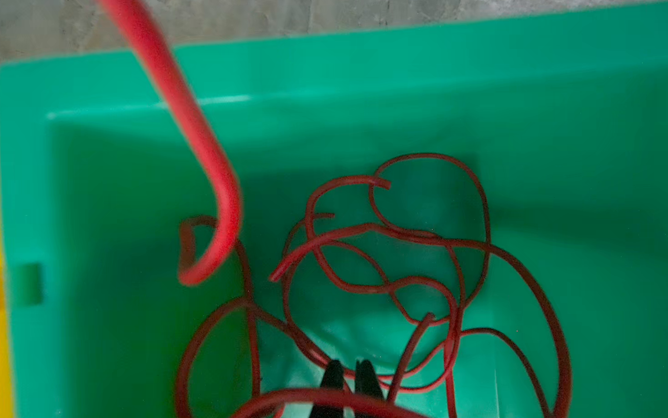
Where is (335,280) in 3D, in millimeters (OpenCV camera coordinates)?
(1, 26, 122)

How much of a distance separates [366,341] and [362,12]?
0.126 metres

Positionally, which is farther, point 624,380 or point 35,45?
point 35,45

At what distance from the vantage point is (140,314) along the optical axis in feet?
0.220

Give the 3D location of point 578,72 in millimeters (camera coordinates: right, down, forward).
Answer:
(39, -20, 46)

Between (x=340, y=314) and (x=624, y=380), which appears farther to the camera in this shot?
(x=340, y=314)

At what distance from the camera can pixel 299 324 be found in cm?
12.5

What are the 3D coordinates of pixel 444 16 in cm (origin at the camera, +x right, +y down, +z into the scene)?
(4.6, -7.4, 12.2)

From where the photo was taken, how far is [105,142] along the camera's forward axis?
0.058 metres

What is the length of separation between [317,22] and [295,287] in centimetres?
10.3

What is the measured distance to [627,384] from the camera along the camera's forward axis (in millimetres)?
58

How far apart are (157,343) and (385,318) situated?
0.262ft

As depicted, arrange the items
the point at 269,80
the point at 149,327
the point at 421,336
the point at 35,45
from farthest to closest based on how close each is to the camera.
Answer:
the point at 35,45, the point at 421,336, the point at 149,327, the point at 269,80

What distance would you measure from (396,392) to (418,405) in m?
0.017

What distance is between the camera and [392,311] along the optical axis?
4.81 inches

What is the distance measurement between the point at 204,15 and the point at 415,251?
0.128m

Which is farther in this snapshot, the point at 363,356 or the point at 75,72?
the point at 363,356

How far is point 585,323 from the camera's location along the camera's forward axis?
6.9 cm

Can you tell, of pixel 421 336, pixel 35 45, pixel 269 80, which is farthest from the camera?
pixel 35 45

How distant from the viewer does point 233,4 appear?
13.0cm

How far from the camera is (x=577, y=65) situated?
0.045 m

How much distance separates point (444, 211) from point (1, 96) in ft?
0.393

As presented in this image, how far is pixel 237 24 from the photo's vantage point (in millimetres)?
130
